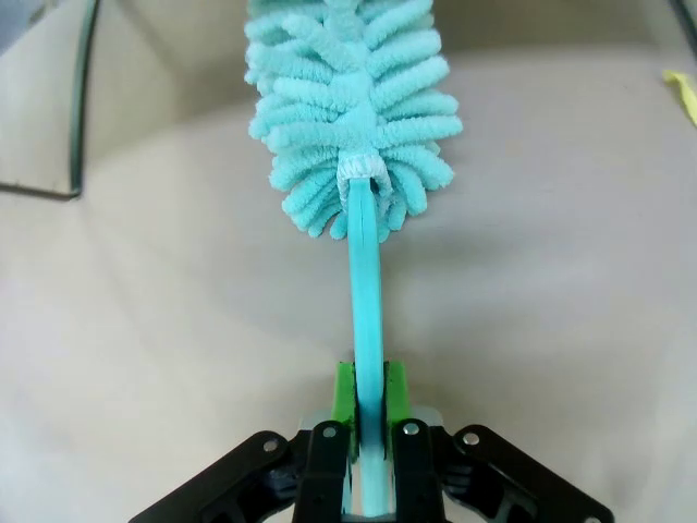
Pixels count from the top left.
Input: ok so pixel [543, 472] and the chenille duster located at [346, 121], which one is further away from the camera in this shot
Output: The chenille duster located at [346, 121]
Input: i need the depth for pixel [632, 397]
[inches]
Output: 5.3 inches
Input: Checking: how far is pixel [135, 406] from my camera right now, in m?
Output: 0.221 metres
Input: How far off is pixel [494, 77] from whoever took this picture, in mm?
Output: 151 millimetres
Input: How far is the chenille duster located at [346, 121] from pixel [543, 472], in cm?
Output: 11.9 centimetres
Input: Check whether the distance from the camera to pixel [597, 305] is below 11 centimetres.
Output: Nope
